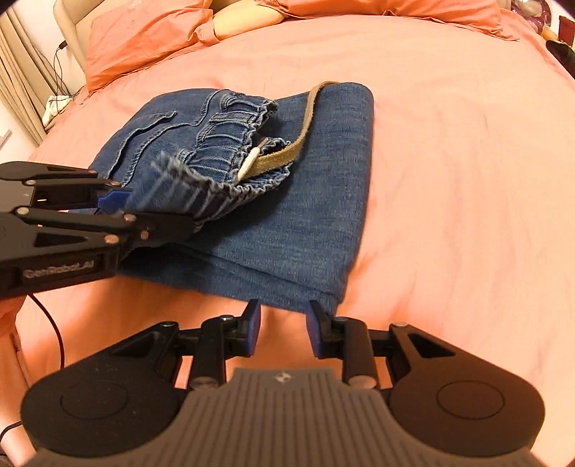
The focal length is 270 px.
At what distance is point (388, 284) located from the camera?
0.186 meters

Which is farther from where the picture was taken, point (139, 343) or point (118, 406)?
point (139, 343)

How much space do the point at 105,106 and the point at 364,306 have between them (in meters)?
0.753

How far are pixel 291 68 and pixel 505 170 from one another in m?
0.342

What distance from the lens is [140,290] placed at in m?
0.234

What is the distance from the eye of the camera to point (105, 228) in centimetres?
12.9

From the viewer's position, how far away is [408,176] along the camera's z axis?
0.224m

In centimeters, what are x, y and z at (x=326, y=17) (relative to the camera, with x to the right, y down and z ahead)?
(10.0, -57.6, 49.5)

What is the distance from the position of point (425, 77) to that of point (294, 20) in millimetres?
478

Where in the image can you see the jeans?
(272, 200)

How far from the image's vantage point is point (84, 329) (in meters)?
0.234

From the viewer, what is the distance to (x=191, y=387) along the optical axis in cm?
5.7

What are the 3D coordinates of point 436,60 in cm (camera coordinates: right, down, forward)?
(24.3, -30.4, 31.4)

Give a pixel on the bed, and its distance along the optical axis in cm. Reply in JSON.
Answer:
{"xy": [449, 179], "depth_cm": 21.2}

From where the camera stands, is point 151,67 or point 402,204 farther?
point 151,67

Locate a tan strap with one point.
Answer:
(278, 159)

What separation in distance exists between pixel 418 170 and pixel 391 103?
114 millimetres

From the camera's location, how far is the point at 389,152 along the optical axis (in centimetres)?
24.1

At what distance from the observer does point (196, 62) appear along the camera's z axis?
49.4 cm

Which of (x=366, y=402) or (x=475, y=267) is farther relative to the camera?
(x=475, y=267)
